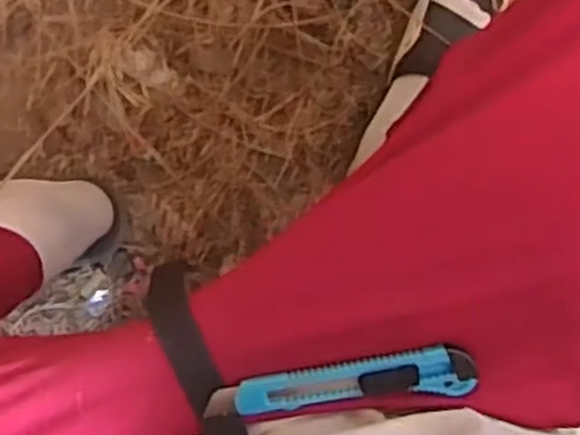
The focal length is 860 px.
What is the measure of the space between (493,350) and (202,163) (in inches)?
16.59

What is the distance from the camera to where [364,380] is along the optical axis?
50.9cm

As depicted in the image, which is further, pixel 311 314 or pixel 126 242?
pixel 126 242

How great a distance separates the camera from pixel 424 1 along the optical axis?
0.804 meters

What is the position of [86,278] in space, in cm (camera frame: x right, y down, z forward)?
(-20.0, 6.0, 85.6)

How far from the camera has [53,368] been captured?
49.7 cm

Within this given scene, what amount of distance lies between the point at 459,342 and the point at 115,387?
0.665 ft

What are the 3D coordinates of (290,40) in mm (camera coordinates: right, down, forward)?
(0, -171, 838)

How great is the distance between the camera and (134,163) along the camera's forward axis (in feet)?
2.817

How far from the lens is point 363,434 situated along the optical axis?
0.493 meters

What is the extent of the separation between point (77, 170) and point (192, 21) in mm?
182

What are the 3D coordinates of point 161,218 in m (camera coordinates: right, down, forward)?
(-0.129, 0.001, 0.871)

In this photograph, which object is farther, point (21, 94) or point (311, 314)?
point (21, 94)

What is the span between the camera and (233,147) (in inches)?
33.59

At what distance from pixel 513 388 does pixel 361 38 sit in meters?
0.431

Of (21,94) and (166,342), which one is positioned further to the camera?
(21,94)

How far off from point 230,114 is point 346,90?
0.117 metres

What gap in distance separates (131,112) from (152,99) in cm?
2.8

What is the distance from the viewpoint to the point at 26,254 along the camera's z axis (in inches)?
28.26

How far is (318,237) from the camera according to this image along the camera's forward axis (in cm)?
49.5

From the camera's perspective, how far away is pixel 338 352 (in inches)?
19.89
